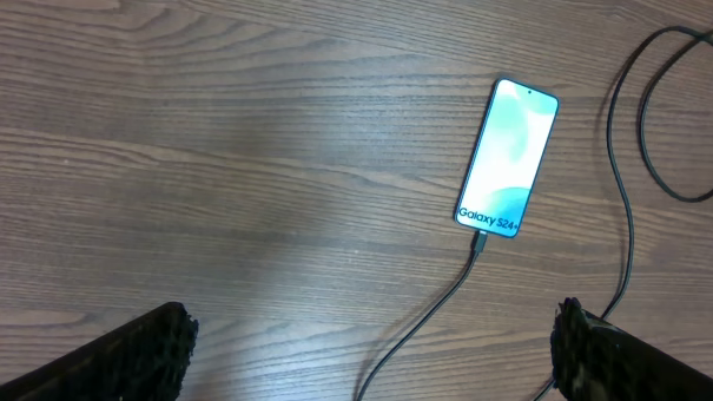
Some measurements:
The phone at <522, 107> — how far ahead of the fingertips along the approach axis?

32.5 centimeters

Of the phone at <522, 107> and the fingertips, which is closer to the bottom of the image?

the fingertips

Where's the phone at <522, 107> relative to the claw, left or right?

right

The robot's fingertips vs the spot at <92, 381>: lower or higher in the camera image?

higher

